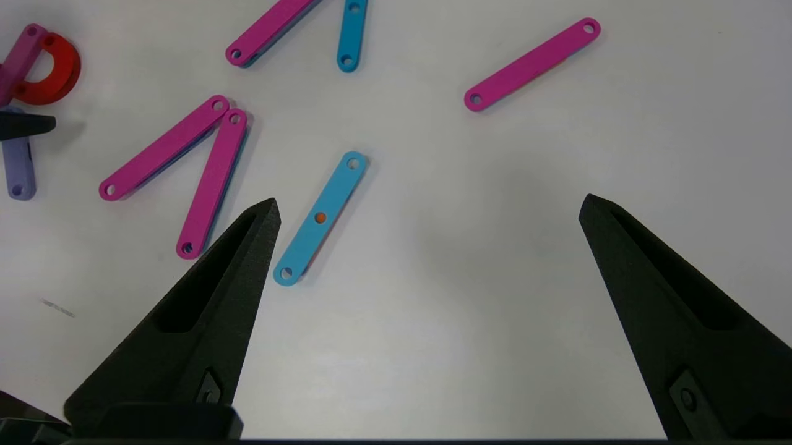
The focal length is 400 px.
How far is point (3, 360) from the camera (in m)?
0.324
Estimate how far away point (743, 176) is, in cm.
31.6
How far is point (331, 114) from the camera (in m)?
0.341
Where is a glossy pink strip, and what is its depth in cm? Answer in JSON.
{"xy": [196, 124], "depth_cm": 33.2}
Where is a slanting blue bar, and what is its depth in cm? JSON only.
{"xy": [350, 42], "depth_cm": 34.1}
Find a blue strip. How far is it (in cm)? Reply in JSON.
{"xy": [301, 251], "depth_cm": 31.1}
